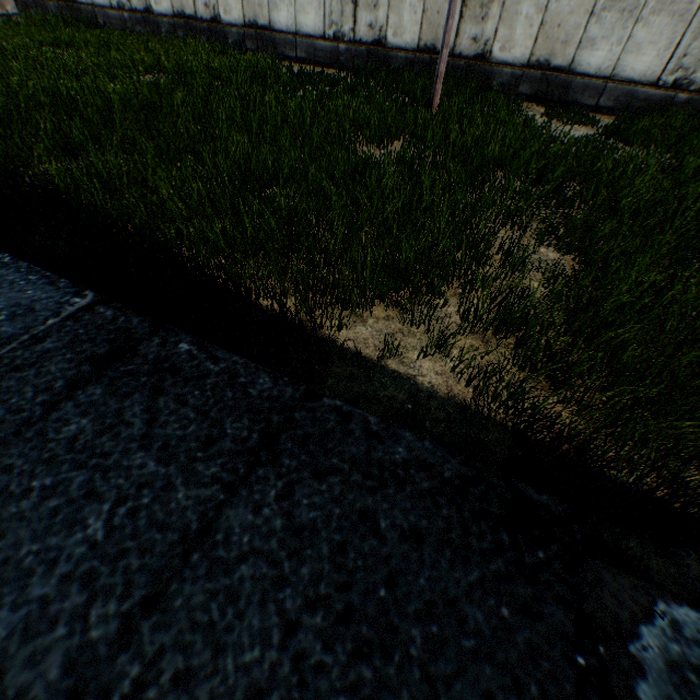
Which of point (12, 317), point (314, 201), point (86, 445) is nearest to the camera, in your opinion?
point (86, 445)

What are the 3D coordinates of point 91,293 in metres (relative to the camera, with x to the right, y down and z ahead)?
(-2.28, -0.50, 3.09)

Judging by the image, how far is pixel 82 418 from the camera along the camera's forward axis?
2270 mm

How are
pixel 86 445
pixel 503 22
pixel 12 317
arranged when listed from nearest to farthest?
pixel 86 445, pixel 12 317, pixel 503 22

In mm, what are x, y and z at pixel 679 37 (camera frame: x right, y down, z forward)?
(8936, -8462, 9484)

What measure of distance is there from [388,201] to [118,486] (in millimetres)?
4925

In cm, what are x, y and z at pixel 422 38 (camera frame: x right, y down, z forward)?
(247, -1055, 1187)

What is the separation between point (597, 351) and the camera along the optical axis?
144 inches

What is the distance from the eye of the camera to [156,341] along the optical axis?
2.75m

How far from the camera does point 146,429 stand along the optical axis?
2.24 m

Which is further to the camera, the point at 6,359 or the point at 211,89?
the point at 211,89

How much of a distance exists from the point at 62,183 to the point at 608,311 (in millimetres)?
6979

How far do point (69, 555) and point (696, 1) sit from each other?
1608cm

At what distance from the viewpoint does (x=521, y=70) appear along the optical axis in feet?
37.0

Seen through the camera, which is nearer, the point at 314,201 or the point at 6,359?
the point at 6,359

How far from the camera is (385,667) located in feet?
5.04

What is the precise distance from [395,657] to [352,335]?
9.14 ft

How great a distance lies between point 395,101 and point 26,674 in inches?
491

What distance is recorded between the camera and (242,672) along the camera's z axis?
150 centimetres

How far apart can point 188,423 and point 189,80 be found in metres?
11.9

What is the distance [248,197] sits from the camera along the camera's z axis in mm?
5312

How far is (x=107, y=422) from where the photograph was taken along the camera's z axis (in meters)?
2.26

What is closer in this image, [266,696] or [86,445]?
[266,696]
